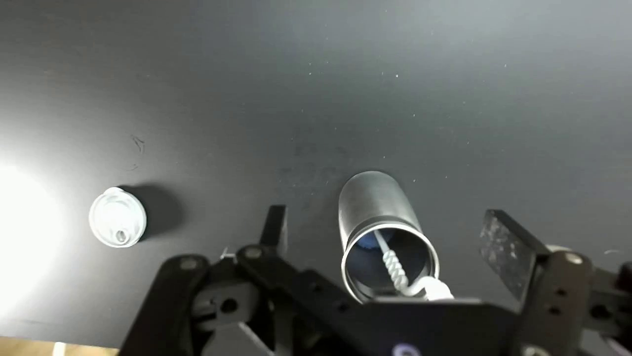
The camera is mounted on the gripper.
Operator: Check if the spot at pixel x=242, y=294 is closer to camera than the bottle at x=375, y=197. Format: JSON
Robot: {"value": true}
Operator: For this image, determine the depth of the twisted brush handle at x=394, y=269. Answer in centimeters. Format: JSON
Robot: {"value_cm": 35.9}
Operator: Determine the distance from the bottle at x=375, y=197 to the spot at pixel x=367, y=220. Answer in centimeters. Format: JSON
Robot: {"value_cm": 7.4}
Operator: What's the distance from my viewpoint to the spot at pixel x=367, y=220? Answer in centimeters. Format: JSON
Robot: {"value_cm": 33.6}
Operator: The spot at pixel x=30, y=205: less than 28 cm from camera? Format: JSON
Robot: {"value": false}
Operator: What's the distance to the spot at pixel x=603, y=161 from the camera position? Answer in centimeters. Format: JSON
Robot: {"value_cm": 50.7}
